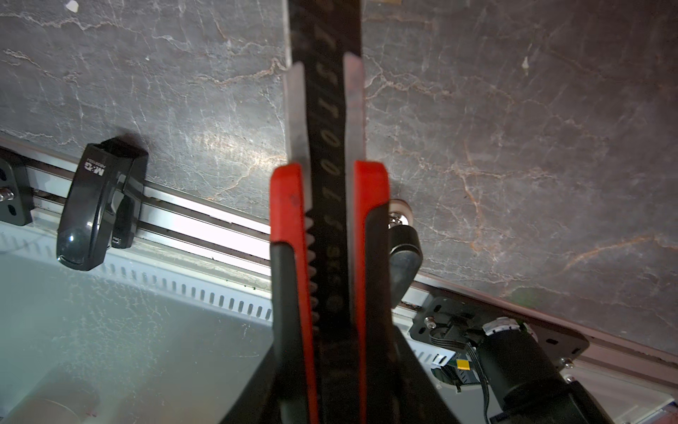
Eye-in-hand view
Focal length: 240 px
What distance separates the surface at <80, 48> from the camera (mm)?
From the lens, the surface at <80, 48> is about 177 mm away.

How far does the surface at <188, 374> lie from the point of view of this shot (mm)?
From the look of it, the surface at <188, 374> is 335 mm from the camera.

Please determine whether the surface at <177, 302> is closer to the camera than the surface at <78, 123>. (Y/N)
N

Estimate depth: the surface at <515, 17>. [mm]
In this image, the depth of the surface at <515, 17> is roughly 161 mm.

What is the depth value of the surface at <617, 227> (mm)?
The scene depth at the surface at <617, 227> is 223 mm.

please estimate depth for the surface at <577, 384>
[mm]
The scene depth at the surface at <577, 384> is 167 mm.

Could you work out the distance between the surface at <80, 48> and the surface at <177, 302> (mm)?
The Euclidean distance from the surface at <80, 48> to the surface at <177, 302> measures 239 mm.

